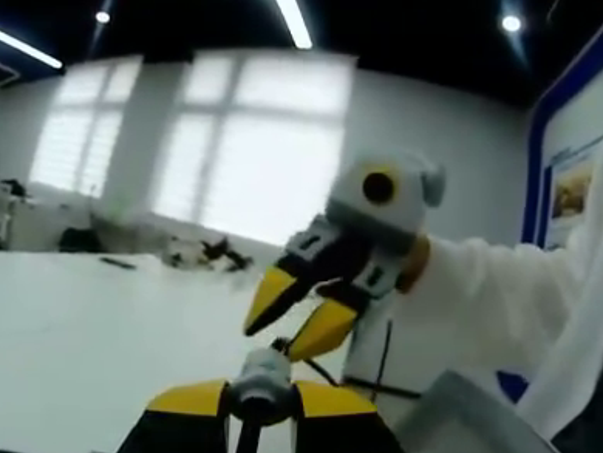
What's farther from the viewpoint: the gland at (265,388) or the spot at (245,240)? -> That's the spot at (245,240).
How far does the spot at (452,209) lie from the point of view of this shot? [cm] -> The camera is 222.9 cm from the spot at (452,209).
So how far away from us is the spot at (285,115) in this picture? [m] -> It's roughly 2.494 m from the lens.
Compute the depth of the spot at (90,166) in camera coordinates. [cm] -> Around 279.3 cm.
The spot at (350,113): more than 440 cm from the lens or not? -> no
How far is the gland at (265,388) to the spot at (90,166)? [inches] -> ~137.4 in
